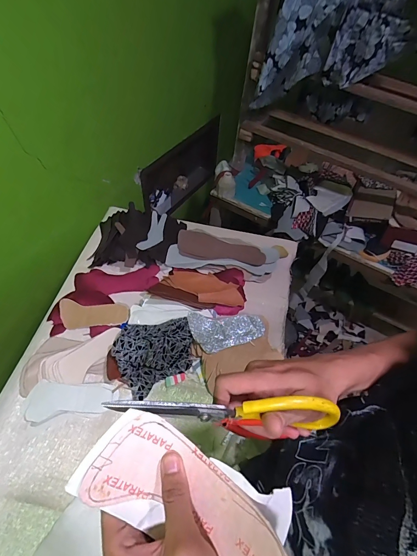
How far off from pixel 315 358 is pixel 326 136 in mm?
1068

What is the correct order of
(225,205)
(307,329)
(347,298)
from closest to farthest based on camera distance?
(225,205)
(347,298)
(307,329)

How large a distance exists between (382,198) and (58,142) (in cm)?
118.8

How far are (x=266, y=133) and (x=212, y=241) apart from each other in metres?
0.486

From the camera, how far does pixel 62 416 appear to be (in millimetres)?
651

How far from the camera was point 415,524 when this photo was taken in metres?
0.221

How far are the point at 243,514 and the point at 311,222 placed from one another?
106.8cm

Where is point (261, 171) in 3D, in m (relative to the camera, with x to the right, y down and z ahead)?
(0.231, -0.461, 1.333)

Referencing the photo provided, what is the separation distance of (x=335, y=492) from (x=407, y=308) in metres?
1.391

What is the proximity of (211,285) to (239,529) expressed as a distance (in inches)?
24.95

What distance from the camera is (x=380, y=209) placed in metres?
1.145

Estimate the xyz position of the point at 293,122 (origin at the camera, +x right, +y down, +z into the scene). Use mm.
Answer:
(324, -594, 1180)

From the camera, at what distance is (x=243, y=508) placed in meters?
0.215

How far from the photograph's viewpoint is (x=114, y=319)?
782 millimetres

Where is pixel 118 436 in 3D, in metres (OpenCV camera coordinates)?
(-0.071, 0.127, 0.246)

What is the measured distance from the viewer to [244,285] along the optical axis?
874 mm

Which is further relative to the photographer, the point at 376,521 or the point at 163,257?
the point at 163,257

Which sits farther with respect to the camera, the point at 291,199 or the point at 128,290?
the point at 291,199

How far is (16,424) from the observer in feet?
2.081

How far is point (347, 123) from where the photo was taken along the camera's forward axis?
1204 millimetres

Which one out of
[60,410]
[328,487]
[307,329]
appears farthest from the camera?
[307,329]

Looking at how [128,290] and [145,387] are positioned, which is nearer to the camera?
[145,387]

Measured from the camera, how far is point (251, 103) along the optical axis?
1.037 meters
